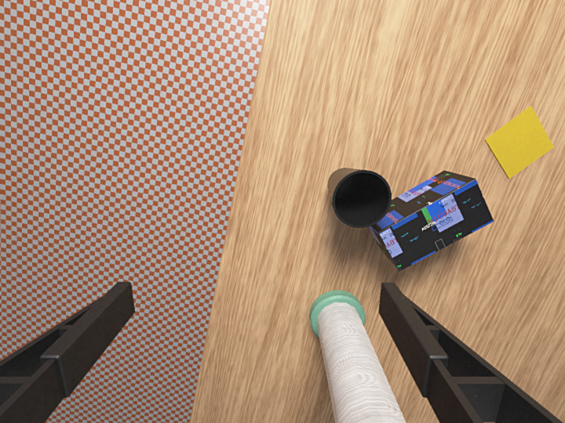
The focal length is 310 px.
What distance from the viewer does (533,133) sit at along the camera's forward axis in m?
0.44

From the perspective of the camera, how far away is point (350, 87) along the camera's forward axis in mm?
421

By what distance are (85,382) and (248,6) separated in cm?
179.7

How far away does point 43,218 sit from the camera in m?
1.26

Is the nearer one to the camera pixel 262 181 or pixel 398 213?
pixel 398 213

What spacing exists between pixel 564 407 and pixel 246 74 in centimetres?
122.9

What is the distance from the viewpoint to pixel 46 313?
1.38 metres

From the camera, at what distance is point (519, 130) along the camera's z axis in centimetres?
43.9

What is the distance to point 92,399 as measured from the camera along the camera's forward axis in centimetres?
150.8

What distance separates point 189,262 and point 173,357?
500 mm

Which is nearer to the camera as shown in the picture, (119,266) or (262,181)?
(262,181)

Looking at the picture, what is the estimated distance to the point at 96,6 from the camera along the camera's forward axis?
1.06 metres

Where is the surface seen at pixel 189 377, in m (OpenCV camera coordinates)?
(-0.449, 0.802, 1.486)

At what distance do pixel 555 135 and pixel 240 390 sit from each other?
2.126ft

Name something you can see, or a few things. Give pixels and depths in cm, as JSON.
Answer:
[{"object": "box", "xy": [431, 218], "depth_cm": 39.4}, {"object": "cup", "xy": [359, 197], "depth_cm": 44.1}, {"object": "tile", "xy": [519, 142], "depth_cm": 44.4}]

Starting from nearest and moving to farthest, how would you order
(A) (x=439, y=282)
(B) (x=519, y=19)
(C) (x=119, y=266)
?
(B) (x=519, y=19) < (A) (x=439, y=282) < (C) (x=119, y=266)

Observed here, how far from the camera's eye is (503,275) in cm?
50.4

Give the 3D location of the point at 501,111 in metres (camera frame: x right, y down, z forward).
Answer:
(0.309, -0.141, 0.434)
